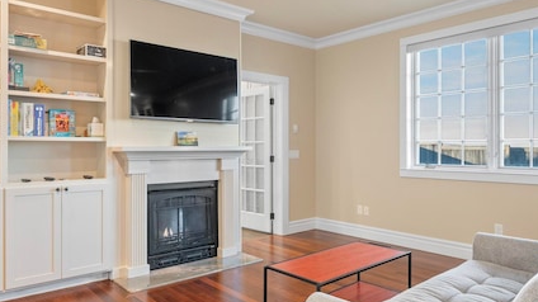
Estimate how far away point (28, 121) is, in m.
3.256
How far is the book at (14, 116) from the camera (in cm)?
317.6
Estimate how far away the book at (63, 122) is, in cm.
347.9
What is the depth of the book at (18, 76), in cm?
322.3
